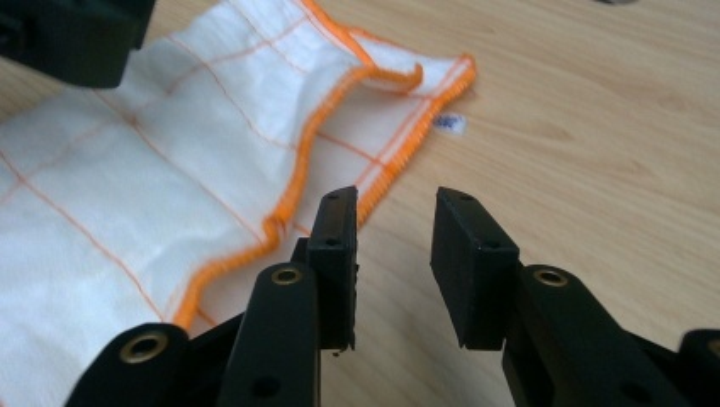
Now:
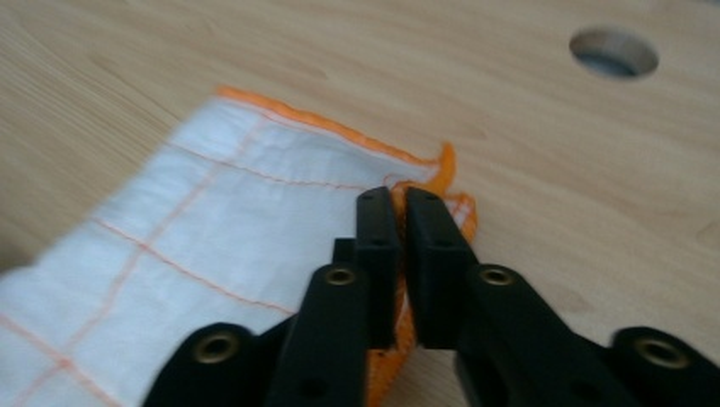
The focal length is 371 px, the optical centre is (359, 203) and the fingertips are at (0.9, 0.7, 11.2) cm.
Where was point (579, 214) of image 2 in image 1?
[567, 83]
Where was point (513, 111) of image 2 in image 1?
[518, 18]
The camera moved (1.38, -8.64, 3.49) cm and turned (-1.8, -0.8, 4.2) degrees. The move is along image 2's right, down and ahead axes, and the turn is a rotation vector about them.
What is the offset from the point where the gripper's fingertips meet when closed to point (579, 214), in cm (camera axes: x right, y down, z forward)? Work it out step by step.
Match in image 1: (567, 83)
Lens distortion: small
Without the rotation = (567, 83) rotated by (1.8, 0.8, -4.2) degrees = (566, 54)
Parallax in y = 54 - 214 = -160 px
Pixels from centre = 54 - 203 = -149 px
Depth = (focal length × move down - pixels from centre × move ahead) / parallax = (371 × (-8.64) - (-149) × 3.49) / (-160) = (-3205.44 - (-520.01)) / (-160) = -2685.43 / (-160) = 16.8 cm
Right of the camera = (x - centre x) × depth / focal length = (579 - 359) × 16.8 / 371 = 10.0 cm
Down from the camera = (y - centre y) × depth / focal length = (214 - 203) × 16.8 / 371 = 0.5 cm
Offset = (right, down, depth) - fingertips = (10.0, 0.5, 16.8) - (0.9, 0.7, 11.2) = (9.1, -0.2, 5.6) cm
Between the fingers? no
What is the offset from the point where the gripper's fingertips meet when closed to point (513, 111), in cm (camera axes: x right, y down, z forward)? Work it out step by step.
Match in image 1: (518, 18)
Lens distortion: small
Without the rotation = (518, 18) rotated by (1.8, 0.8, -4.2) degrees = (512, -10)
Parallax in y = -10 - 111 = -121 px
Pixels from centre = -10 - 203 = -213 px
Depth = (focal length × move down - pixels from centre × move ahead) / parallax = (371 × (-8.64) - (-213) × 3.49) / (-121) = (-3205.44 - (-743.37)) / (-121) = -2462.07 / (-121) = 20.3 cm
Right of the camera = (x - centre x) × depth / focal length = (513 - 359) × 20.3 / 371 = 8.4 cm
Down from the camera = (y - centre y) × depth / focal length = (111 - 203) × 20.3 / 371 = -5.0 cm
Offset = (right, down, depth) - fingertips = (8.4, -5.0, 20.3) - (0.9, 0.7, 11.2) = (7.5, -5.7, 9.1) cm
Between the fingers? no
